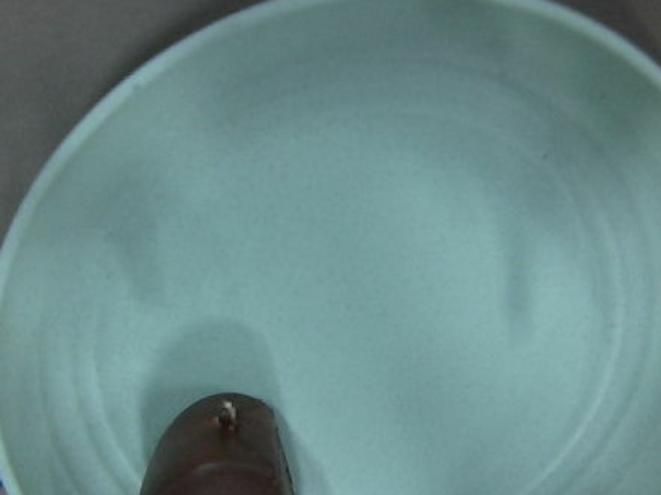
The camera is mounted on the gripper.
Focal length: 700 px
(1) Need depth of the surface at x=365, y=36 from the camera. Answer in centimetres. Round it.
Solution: 16
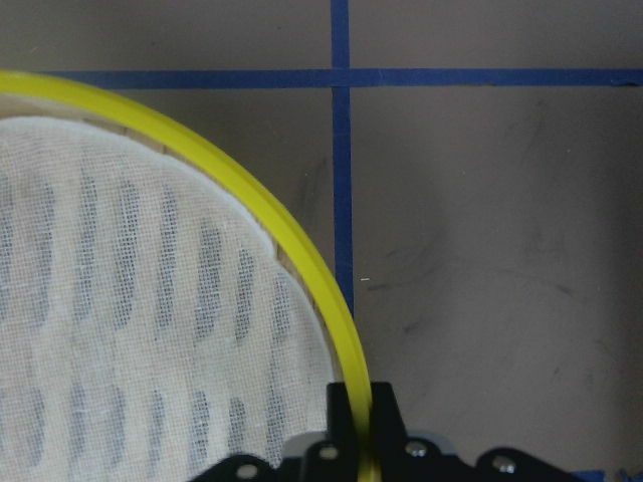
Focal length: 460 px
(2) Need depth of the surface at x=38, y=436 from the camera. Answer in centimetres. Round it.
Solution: 17
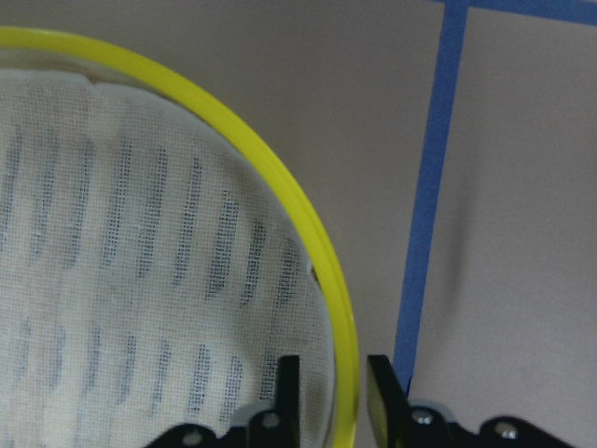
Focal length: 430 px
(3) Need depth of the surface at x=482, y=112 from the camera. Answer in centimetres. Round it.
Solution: 18
